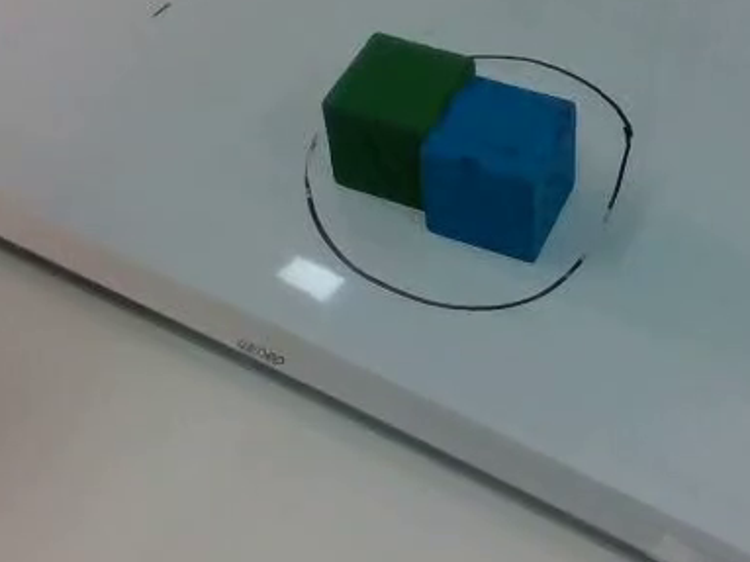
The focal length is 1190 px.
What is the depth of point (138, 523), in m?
0.426
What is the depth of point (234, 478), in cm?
43.7
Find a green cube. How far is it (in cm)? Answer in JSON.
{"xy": [390, 118], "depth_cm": 48.4}
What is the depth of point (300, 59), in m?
0.590
